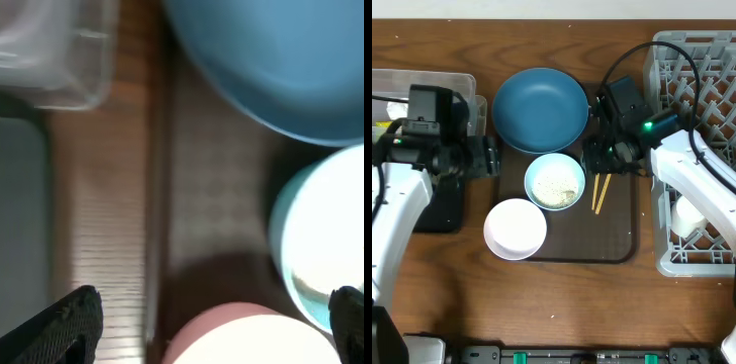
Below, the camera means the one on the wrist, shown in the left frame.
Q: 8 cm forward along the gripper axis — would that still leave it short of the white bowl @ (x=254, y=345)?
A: No.
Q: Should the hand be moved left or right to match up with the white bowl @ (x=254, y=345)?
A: right
